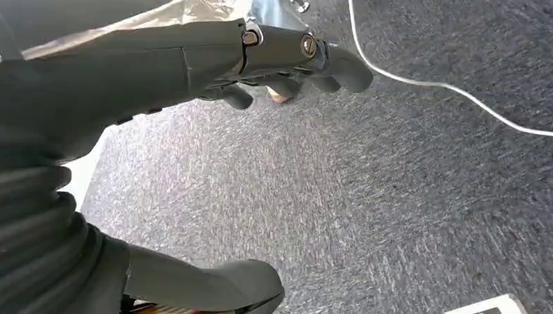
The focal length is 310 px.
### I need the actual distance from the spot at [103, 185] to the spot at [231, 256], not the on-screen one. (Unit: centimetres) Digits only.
96.9

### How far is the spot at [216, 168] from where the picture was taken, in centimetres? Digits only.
100.5

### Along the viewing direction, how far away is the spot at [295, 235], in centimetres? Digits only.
71.3

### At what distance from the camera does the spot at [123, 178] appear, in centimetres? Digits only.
136.2

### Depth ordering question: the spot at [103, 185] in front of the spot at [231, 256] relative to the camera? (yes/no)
No

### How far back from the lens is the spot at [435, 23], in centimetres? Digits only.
77.6

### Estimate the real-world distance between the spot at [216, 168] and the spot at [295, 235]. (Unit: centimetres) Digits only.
40.5

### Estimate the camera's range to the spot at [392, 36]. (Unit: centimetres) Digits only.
84.0

